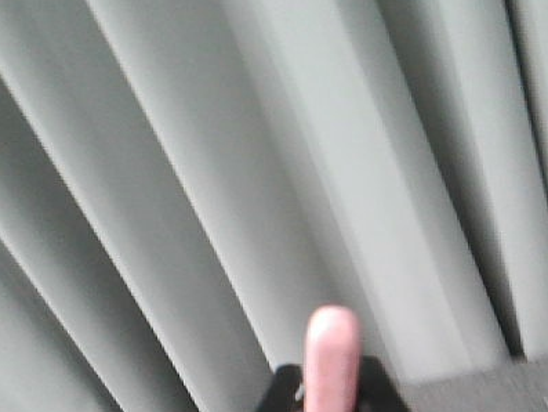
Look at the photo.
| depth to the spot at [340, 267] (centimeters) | 52.9 |
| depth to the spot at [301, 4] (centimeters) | 42.6 |
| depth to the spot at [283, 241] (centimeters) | 52.1 |
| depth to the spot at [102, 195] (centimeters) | 53.0 |
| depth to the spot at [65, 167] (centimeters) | 51.9 |
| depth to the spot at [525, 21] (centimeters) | 40.2 |
